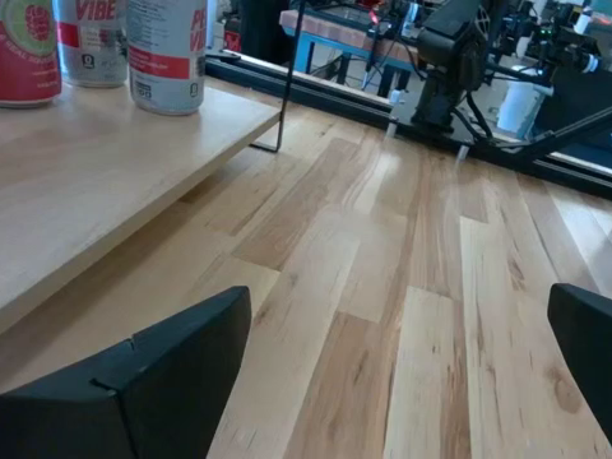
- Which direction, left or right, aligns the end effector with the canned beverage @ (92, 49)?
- left
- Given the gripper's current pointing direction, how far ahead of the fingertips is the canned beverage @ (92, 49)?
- 26.1 cm
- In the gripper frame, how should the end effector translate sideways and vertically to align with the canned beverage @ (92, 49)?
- left: 23.1 cm, then up: 8.3 cm
